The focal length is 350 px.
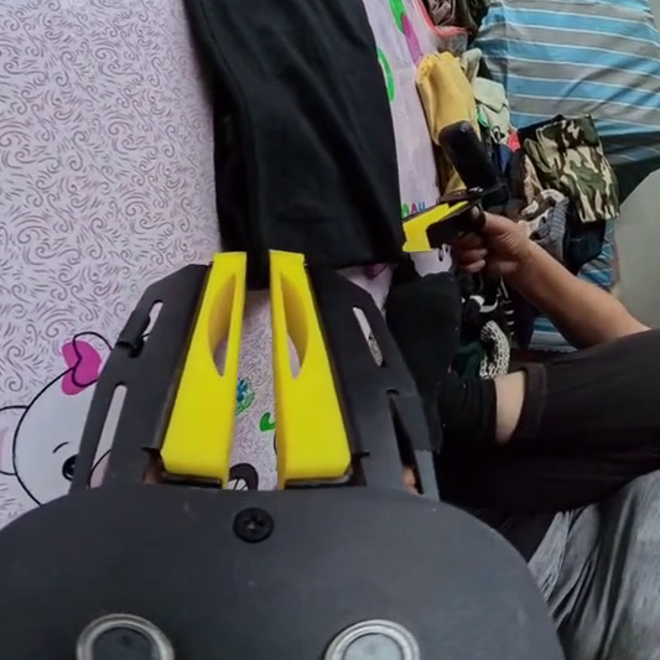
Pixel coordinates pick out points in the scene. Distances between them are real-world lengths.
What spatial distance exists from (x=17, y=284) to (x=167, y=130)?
0.315ft

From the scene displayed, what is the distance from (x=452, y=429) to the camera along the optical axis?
37.0 cm

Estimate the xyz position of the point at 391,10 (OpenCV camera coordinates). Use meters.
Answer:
(0.140, -0.506, 0.421)

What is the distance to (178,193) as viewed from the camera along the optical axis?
0.459 ft

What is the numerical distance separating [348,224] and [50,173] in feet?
0.672

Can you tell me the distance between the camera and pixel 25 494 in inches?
3.67

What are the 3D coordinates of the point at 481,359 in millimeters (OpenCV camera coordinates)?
(349, 77, 790)

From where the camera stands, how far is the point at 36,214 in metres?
0.087

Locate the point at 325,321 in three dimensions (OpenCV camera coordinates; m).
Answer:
(-0.001, -0.002, 0.097)

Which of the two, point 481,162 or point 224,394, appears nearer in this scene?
point 224,394

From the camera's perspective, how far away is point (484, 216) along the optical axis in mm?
359

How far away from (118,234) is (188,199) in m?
0.041

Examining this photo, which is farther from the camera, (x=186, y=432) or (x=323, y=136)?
(x=323, y=136)

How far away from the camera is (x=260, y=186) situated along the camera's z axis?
16.8cm

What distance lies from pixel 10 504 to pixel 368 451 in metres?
0.132

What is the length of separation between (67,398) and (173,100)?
0.465 feet

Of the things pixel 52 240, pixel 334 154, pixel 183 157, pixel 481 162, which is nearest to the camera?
pixel 52 240

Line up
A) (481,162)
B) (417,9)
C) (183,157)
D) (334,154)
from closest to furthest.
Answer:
1. (183,157)
2. (334,154)
3. (481,162)
4. (417,9)

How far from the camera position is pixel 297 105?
19.4 centimetres

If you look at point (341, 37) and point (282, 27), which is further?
point (341, 37)

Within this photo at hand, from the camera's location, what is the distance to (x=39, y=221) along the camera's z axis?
0.289ft

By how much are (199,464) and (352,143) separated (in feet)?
0.796

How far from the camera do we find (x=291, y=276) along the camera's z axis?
0.111 metres
